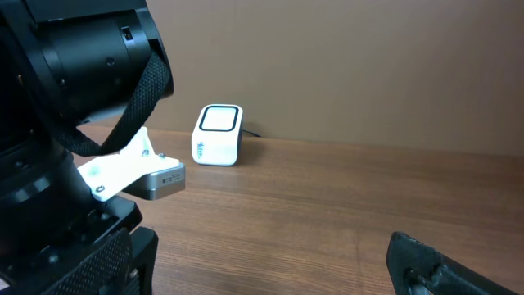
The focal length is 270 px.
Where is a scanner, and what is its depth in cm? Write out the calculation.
Pixel: (218, 135)
Edges: (191, 135), (241, 135)
Size in the image = 241 - 191 = 50 px
True size ≈ 9.6 cm
Distance = focal length * true size / size in the image = 270 * 9.6 / 50 = 51.8 cm
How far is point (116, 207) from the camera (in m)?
0.169
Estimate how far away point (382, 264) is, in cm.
31.3
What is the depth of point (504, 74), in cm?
50.7
